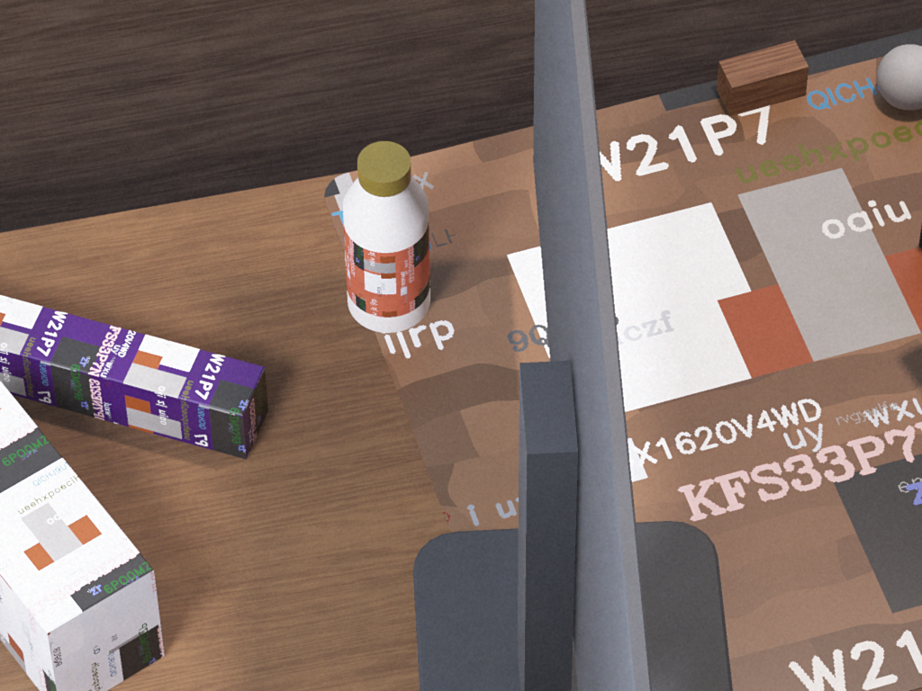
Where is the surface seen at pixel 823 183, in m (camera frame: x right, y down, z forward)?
(0.216, -0.097, 2.454)

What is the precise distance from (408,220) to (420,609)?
0.222 metres

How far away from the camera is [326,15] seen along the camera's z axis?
111.67 inches

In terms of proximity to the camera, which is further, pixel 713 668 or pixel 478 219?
pixel 478 219

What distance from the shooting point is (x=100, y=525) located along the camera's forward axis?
2.207 metres

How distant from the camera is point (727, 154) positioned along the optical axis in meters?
2.468

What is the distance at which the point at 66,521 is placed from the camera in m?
2.209

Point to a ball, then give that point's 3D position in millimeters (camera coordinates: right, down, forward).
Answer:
[901, 77], at (263, -160, 2458)

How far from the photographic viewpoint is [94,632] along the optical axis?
2.197 m

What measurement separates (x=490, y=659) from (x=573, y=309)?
0.306 m

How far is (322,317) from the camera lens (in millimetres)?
2399

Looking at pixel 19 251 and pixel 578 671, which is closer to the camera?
pixel 578 671

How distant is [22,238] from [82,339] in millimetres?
124

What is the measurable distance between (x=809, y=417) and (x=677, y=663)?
0.190 m

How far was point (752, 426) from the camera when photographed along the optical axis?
92.51 inches

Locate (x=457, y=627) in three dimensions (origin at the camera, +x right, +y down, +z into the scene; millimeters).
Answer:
(-2, 155, 2260)

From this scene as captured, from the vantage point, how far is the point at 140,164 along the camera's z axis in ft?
9.584

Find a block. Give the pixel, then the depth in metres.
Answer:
(762,78), 2.467 metres

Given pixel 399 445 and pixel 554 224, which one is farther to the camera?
pixel 399 445
